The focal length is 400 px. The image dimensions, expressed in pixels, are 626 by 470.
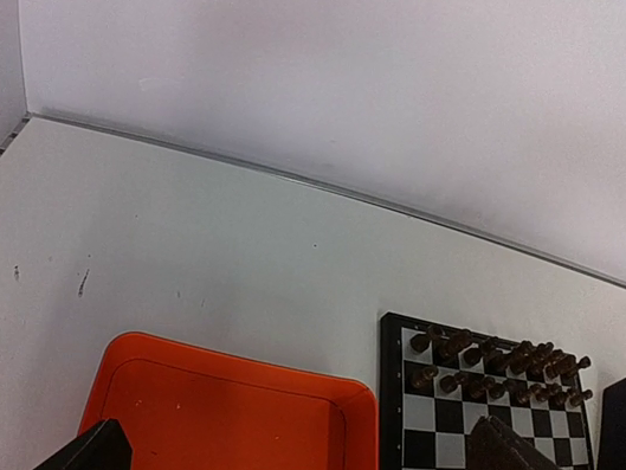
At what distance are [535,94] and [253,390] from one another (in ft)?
1.36

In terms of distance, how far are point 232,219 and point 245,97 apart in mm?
132

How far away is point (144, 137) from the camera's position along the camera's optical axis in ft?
1.46

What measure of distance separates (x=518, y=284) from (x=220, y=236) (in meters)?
0.38

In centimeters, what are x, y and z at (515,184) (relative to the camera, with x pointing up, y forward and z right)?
(6.8, 48.9, 26.9)

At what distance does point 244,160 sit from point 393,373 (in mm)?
295

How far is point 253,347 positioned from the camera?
318mm

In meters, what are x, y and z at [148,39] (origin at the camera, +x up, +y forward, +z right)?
(0.198, 0.351, -0.164)

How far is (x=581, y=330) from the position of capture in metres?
0.48

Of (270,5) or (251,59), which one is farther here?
(251,59)

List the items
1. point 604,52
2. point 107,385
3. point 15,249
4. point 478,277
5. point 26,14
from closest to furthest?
point 107,385
point 15,249
point 26,14
point 604,52
point 478,277

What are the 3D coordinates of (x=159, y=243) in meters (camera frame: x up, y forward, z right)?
(-0.007, 0.346, -0.139)

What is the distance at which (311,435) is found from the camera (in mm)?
285

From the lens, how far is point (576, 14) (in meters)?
0.31

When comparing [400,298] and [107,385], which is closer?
[107,385]

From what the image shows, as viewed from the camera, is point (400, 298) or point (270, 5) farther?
point (400, 298)

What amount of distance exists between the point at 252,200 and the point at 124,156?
0.15 meters

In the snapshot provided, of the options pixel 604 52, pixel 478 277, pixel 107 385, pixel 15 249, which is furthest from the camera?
pixel 478 277

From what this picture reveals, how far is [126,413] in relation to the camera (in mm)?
246

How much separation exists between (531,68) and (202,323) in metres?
0.41

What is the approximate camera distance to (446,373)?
1.131 ft

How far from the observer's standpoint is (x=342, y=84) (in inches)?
15.56

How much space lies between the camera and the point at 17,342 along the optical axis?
0.799 ft
